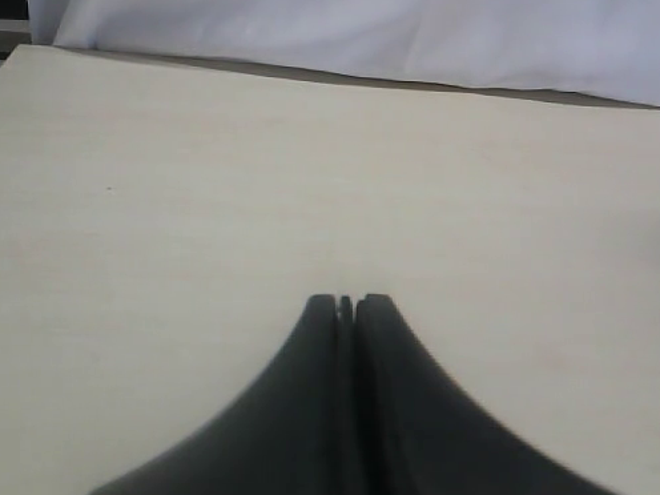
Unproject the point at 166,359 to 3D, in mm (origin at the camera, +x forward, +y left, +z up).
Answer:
(352, 85, -58)

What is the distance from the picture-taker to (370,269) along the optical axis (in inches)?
16.58

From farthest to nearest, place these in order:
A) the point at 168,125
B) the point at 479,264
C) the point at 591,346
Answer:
1. the point at 168,125
2. the point at 479,264
3. the point at 591,346

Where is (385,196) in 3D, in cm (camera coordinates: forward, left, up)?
(49.0, -4.2, 3.9)

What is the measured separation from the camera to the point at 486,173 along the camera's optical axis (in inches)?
20.84

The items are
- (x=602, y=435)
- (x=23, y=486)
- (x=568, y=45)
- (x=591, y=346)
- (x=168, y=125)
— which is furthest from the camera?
(x=568, y=45)

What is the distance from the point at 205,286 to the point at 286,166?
148 millimetres

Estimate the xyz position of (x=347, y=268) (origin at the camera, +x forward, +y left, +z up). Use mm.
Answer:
(421, -12, -13)

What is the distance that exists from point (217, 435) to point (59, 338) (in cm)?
31.8

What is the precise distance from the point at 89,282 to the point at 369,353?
33.1 cm

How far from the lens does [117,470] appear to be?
0.306 m

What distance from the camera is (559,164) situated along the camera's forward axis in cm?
55.1

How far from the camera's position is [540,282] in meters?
0.422

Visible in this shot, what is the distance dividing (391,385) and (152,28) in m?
0.617

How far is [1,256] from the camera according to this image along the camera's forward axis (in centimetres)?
41.1

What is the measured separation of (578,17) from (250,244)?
0.406 meters

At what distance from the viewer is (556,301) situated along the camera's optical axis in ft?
1.338

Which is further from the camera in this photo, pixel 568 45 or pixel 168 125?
pixel 568 45

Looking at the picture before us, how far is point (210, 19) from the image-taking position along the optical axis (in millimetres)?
626

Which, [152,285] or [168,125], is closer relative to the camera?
[152,285]

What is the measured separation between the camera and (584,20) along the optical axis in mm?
615
